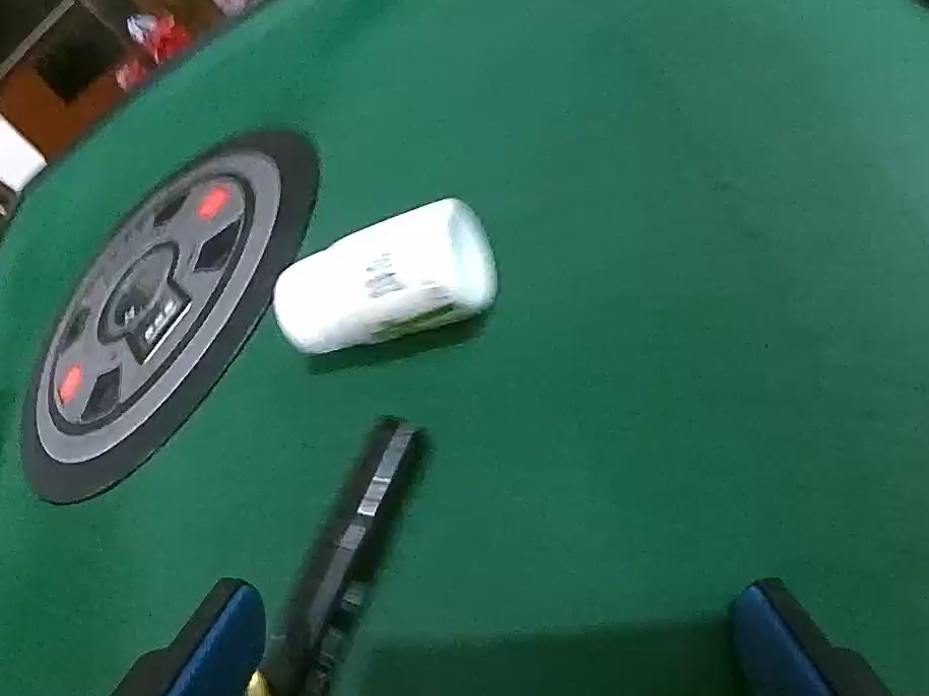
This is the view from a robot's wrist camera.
Q: From this vantage point, how far off is the pen? Not visible? Then just say 'can't see it'.
A: Maybe 141mm.
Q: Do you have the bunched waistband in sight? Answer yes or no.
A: No.
Q: Give a pixel on the bottle, and its distance along the optical axis in millimeters. Not visible? Then just say 'can't see it'.
A: (387, 277), 154mm
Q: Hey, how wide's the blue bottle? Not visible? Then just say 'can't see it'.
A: can't see it
